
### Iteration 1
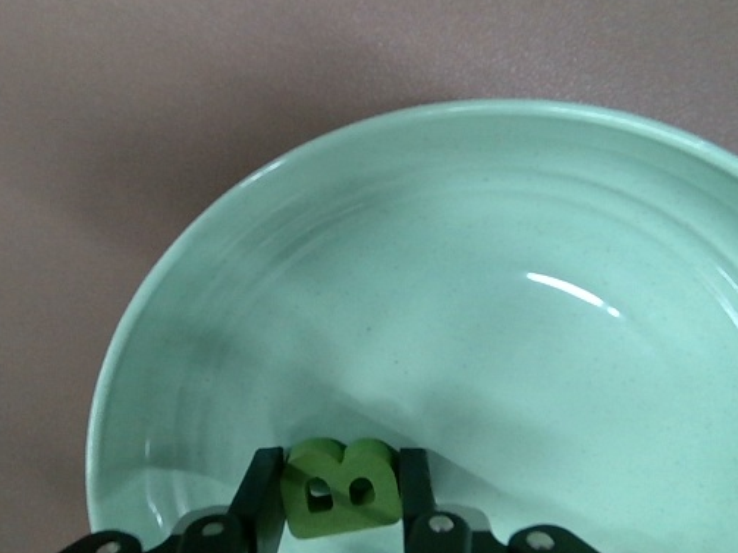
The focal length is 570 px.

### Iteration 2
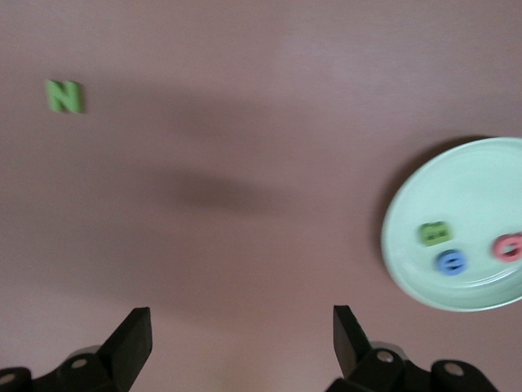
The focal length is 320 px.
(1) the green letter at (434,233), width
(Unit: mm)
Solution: 34 mm
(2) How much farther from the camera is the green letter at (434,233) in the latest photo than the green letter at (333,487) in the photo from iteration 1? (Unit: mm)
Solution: 207 mm
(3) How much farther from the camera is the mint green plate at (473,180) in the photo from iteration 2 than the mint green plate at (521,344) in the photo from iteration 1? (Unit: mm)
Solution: 186 mm
